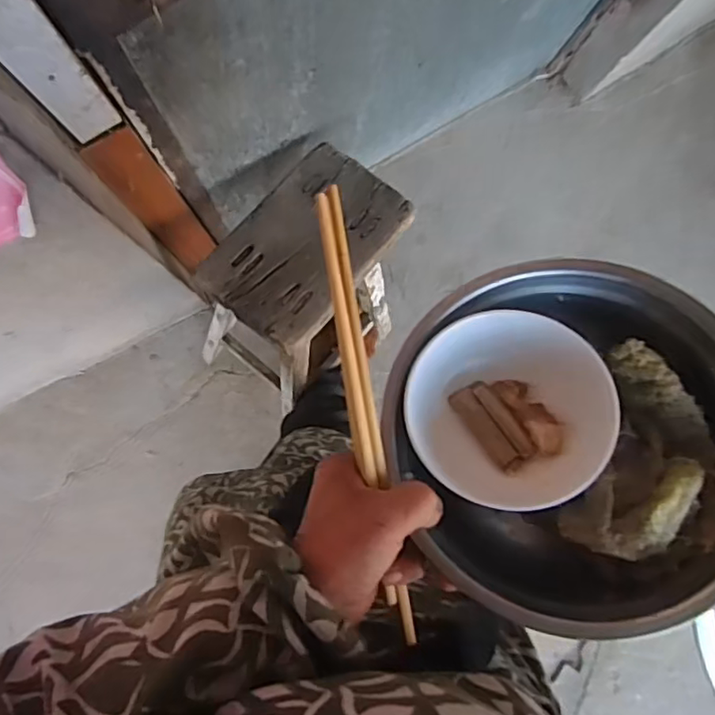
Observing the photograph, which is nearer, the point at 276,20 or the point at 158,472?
the point at 276,20

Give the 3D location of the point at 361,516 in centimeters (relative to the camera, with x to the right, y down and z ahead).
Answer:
(0.1, 8.2, 30.7)

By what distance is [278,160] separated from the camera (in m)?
0.925

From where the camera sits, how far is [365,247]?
84.0cm

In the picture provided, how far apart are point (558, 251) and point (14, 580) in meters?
1.381

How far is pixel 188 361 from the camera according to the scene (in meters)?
1.247

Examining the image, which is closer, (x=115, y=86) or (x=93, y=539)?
(x=115, y=86)

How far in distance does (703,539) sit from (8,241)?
21.60 inches

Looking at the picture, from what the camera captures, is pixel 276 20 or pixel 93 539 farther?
pixel 93 539

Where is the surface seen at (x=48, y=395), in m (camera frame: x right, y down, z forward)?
(-0.658, 0.082, 1.175)

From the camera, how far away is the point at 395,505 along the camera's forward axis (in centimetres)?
31.5

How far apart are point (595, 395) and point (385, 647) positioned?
0.201 metres

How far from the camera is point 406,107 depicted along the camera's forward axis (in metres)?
1.038

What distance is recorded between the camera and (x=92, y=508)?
1.218 meters

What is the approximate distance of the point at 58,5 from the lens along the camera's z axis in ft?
1.279

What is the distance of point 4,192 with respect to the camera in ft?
1.356

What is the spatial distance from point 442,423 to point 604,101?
1198 millimetres

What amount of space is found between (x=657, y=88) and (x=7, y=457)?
159.1 centimetres

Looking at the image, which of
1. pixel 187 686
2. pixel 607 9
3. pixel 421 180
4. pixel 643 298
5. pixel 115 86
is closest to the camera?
pixel 187 686

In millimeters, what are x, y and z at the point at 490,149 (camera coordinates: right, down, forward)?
(279, -452, 1344)

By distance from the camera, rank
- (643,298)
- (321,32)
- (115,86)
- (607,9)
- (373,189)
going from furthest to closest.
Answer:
(607,9), (373,189), (321,32), (115,86), (643,298)

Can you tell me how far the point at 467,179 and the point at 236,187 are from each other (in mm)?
601

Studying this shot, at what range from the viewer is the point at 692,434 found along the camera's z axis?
0.365 m
